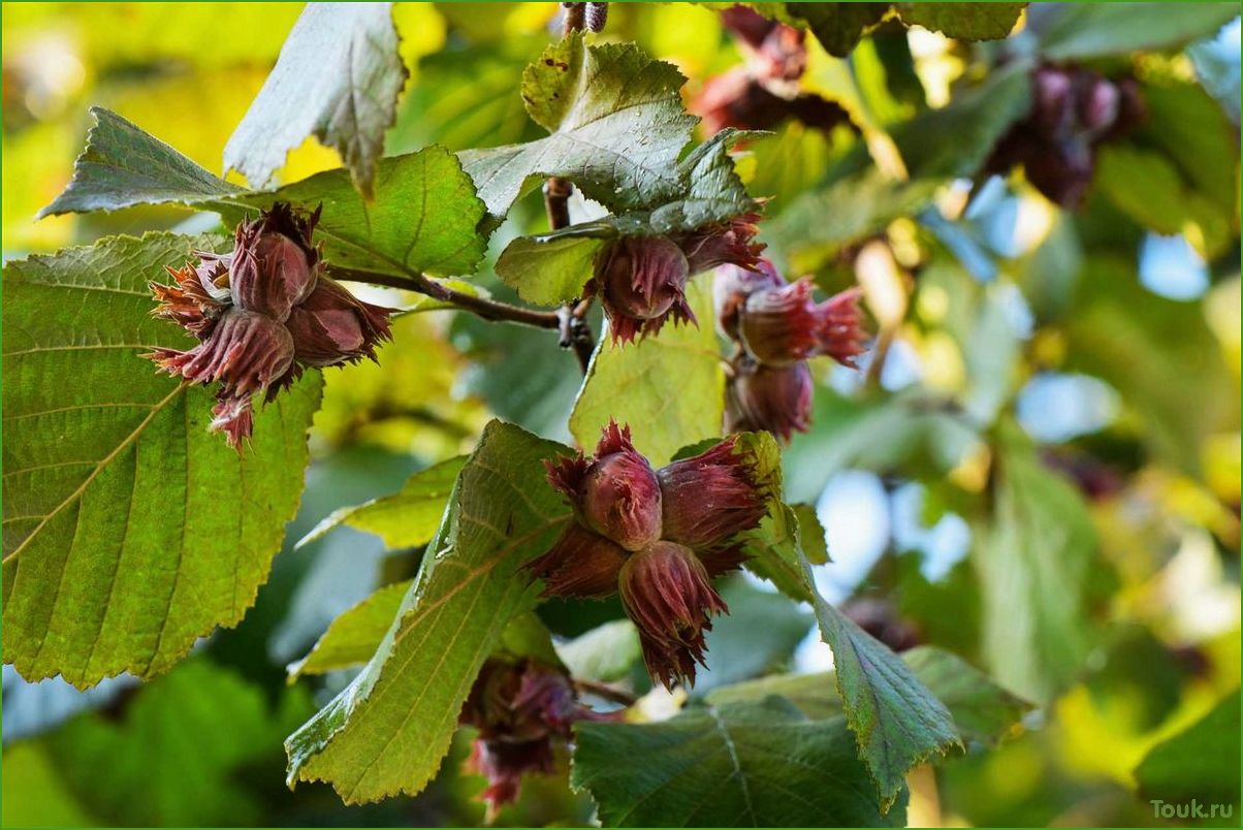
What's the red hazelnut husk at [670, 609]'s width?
19 mm
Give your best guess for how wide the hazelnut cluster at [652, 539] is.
49 mm
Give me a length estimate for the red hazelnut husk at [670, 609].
28 mm
